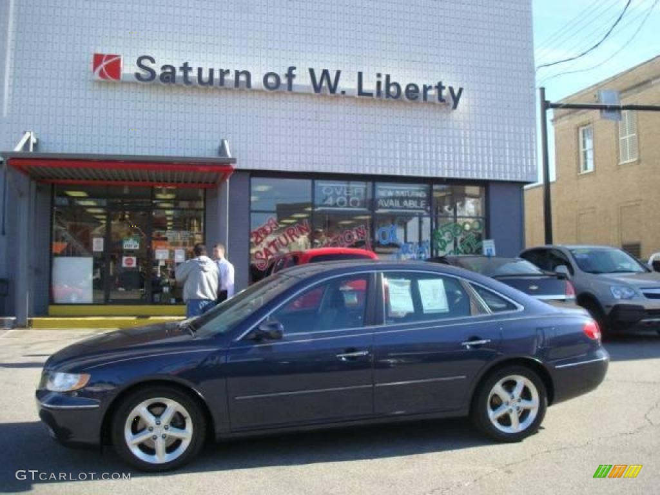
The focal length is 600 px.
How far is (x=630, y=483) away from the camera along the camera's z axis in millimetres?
4094

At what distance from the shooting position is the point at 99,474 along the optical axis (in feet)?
13.9

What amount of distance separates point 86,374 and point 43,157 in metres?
7.89

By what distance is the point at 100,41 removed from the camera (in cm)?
1302

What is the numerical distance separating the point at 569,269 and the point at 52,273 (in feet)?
35.4

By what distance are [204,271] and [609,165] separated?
25.8 metres

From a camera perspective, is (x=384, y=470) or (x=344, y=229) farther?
(x=344, y=229)

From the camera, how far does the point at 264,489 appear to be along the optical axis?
3.98m

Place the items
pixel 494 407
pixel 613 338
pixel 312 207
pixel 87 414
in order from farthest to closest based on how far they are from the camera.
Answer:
pixel 312 207 → pixel 613 338 → pixel 494 407 → pixel 87 414

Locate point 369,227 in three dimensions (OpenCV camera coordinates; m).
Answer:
(0.96, -0.48, 14.47)

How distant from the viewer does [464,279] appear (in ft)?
16.7

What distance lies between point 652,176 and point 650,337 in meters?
17.8

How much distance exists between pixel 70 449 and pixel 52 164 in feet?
25.1

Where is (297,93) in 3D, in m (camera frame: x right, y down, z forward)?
(-0.75, -3.56, 13.75)

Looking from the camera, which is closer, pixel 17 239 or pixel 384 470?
pixel 384 470

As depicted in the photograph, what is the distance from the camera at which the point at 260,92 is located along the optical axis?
13602mm

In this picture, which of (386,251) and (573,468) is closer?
(573,468)

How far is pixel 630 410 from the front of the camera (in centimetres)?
589

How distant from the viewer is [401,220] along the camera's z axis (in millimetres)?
14719

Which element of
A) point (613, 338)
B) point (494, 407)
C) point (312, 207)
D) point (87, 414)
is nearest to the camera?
point (87, 414)

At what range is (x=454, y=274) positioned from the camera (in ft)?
16.7

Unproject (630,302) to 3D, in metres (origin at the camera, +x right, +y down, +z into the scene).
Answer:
(5.03, 0.92, 9.97)

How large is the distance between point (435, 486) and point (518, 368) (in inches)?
54.6
